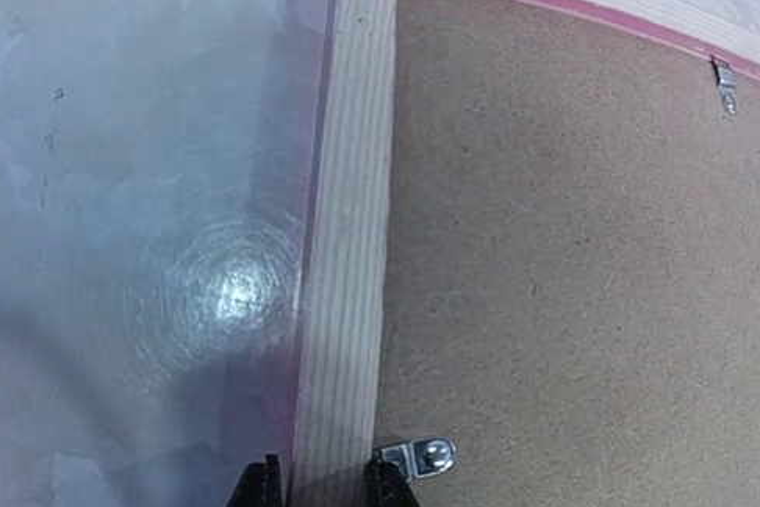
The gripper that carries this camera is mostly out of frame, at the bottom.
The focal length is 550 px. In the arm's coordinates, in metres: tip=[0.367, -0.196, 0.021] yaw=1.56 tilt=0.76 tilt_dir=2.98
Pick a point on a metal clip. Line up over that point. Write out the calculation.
Metal clip: at (427, 457)
Spot straight below the gripper: (315, 480)
Error right in the image ≈ 0.024 m
Error up in the image ≈ 0.003 m
Image right, in the arm's axes = (cos(yaw), sin(yaw)) = (cos(1.56), sin(1.56)) = (0.011, 1.000)
Image up, in the arm's axes = (-sin(yaw), cos(yaw)) = (-1.000, 0.011)
Move = error right * image right + error up * image up = 0.024 * (0.011, 1.000) + 0.003 * (-1.000, 0.011) = (-0.003, 0.024) m
Goal = tip + move = (0.367, -0.196) + (-0.003, 0.024) = (0.364, -0.172) m
Length of the move = sqrt((-0.003)^2 + 0.024^2) = 0.024 m
Lined up before moving (within 0.02 m)? 0.024 >= 0.02, so no
